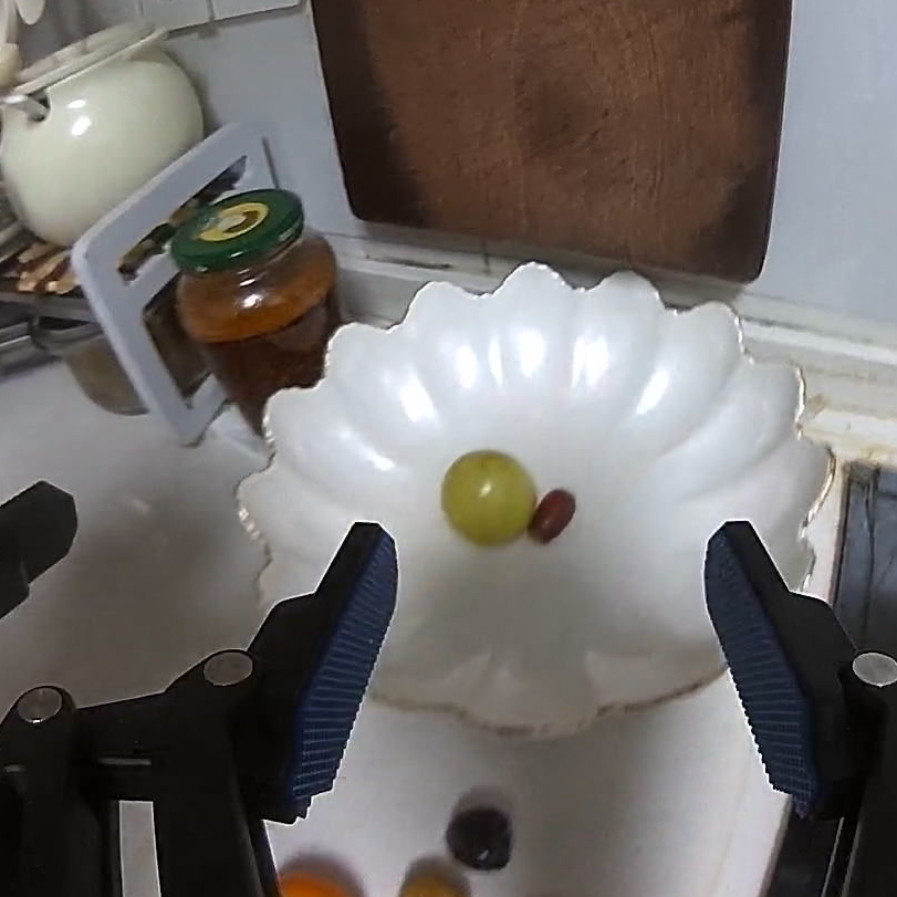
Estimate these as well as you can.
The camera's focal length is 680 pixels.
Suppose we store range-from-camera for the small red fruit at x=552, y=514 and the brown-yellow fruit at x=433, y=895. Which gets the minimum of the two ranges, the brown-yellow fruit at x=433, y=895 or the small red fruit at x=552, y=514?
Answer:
the brown-yellow fruit
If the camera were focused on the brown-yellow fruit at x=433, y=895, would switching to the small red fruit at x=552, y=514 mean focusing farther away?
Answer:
yes
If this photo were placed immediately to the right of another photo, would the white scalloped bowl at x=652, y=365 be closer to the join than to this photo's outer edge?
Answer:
no
